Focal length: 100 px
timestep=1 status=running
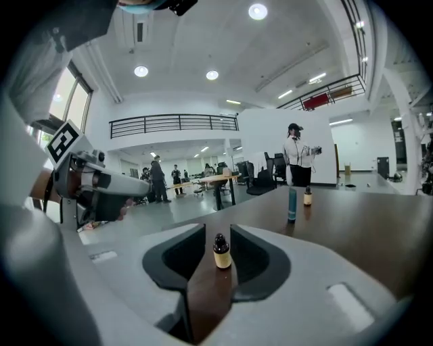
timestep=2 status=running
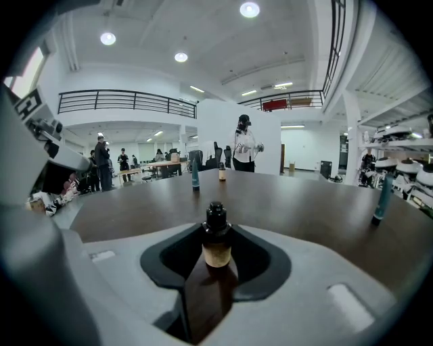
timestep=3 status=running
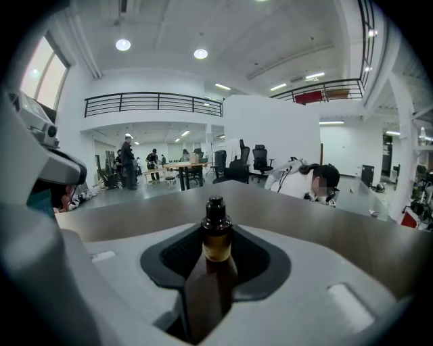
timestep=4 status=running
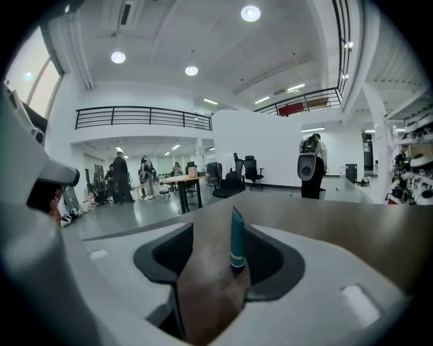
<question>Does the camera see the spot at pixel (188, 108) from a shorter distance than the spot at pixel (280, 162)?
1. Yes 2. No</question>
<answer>2.</answer>
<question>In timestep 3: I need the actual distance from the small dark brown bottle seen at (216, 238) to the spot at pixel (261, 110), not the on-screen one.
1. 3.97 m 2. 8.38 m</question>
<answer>1.</answer>
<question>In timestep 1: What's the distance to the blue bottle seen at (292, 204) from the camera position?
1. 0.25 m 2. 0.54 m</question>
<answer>1.</answer>
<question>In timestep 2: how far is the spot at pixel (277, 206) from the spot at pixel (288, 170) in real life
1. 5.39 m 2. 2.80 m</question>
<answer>1.</answer>
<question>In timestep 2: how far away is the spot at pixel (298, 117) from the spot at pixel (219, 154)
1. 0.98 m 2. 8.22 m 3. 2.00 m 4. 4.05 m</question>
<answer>4.</answer>
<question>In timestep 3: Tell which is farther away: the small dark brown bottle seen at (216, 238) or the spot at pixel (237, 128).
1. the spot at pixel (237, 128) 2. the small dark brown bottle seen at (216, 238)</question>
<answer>1.</answer>
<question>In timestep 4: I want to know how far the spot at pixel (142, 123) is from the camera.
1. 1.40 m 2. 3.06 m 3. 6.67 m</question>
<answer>2.</answer>
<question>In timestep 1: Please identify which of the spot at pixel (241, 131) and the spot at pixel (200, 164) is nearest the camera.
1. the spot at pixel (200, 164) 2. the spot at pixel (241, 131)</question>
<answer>2.</answer>
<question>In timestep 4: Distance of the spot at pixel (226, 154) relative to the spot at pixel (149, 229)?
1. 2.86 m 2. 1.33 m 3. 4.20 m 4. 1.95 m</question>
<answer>4.</answer>
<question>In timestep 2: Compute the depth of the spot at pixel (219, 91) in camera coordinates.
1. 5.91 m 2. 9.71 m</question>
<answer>1.</answer>
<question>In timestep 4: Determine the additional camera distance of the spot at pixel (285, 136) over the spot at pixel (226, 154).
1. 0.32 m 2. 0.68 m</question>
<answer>2.</answer>
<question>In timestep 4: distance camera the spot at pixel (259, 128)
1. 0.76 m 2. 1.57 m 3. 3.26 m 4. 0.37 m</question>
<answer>3.</answer>
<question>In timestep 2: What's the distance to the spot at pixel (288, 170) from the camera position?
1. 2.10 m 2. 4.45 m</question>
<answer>2.</answer>
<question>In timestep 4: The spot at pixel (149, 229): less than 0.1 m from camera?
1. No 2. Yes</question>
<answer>1.</answer>
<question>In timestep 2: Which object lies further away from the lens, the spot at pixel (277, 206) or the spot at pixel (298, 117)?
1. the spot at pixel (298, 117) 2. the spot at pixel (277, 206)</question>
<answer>1.</answer>
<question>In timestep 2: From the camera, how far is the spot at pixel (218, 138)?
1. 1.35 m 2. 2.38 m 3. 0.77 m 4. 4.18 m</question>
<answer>4.</answer>
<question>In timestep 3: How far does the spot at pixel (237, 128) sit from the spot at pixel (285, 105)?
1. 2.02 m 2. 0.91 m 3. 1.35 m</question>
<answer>1.</answer>
